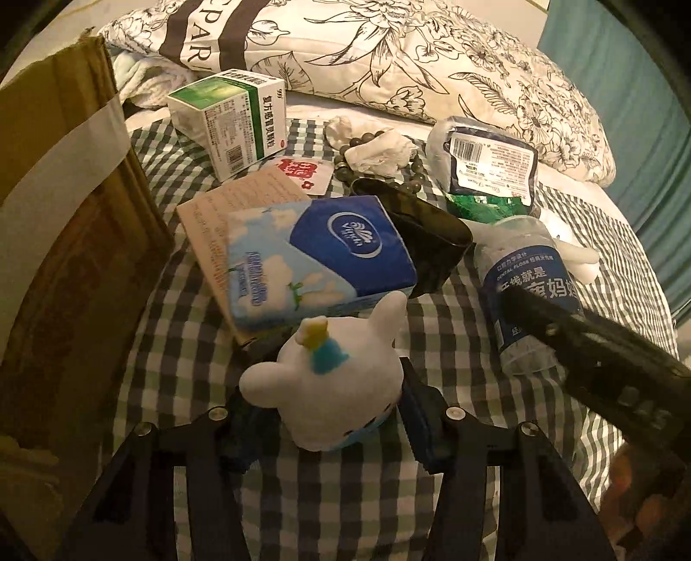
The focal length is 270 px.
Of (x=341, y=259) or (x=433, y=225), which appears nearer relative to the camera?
(x=341, y=259)

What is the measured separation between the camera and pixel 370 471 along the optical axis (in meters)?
0.103

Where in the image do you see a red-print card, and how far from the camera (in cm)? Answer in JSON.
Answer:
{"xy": [302, 173], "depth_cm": 19.8}

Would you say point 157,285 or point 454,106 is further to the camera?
point 454,106

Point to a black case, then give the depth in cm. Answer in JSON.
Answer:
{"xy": [428, 237], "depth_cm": 12.6}

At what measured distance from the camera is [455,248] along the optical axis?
125mm

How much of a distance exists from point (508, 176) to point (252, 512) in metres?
0.340

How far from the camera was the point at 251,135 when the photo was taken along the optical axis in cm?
18.5

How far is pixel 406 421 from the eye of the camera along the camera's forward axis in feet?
0.292

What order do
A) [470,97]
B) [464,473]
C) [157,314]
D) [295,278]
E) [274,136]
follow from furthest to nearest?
[470,97] > [274,136] > [157,314] > [295,278] > [464,473]

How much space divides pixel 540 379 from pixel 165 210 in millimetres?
301

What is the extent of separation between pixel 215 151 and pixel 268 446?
8.03 inches

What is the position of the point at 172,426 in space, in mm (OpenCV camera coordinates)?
(-79, 63, 100)

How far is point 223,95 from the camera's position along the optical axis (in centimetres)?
14.4

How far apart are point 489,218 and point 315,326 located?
186 millimetres

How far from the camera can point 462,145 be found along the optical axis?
0.676 ft

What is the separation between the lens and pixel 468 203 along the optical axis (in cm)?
19.9

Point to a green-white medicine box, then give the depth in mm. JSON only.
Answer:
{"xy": [233, 121], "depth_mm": 161}

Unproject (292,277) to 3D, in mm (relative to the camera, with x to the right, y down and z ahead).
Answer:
(-15, -6, 93)

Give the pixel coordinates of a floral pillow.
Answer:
(389, 56)

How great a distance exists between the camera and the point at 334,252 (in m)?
0.100

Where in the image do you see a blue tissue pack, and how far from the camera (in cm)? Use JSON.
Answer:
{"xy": [315, 259], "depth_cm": 9.7}

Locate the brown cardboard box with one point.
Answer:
(65,242)
